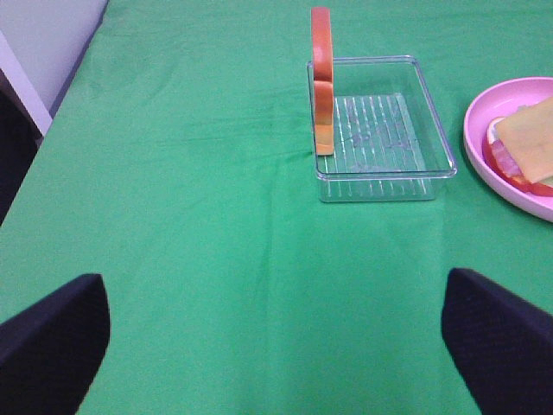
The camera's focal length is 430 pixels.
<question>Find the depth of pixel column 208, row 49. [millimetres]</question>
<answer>around 637 mm</answer>
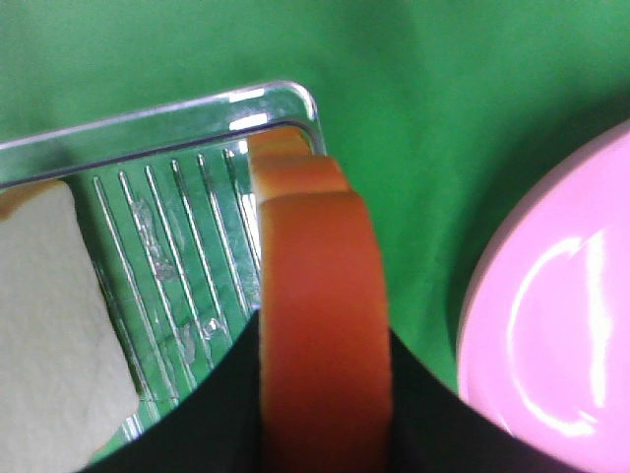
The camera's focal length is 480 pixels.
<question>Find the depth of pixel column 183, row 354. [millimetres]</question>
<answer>around 227 mm</answer>
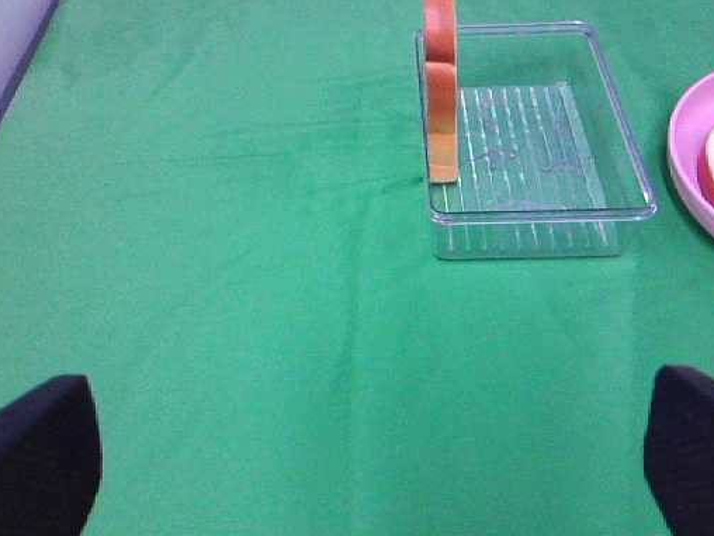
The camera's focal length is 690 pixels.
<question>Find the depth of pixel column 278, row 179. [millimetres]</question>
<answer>around 498 mm</answer>
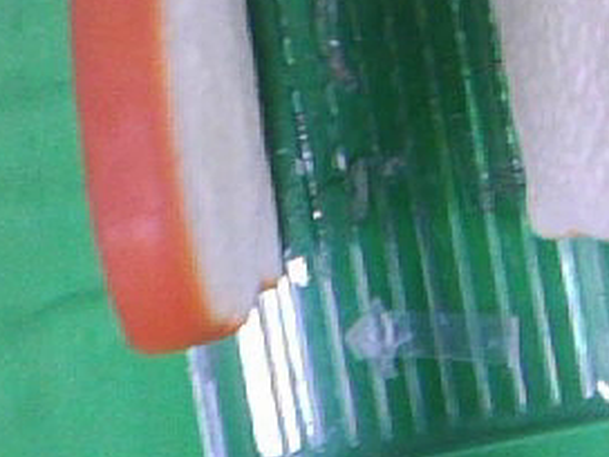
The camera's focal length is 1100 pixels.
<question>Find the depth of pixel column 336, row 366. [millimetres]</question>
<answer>around 357 mm</answer>
